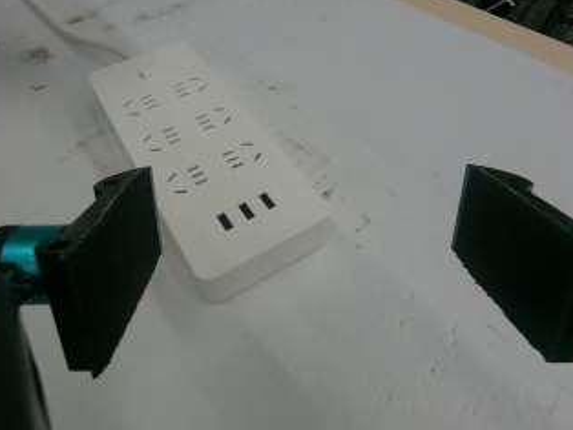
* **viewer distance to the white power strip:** 22.6 cm
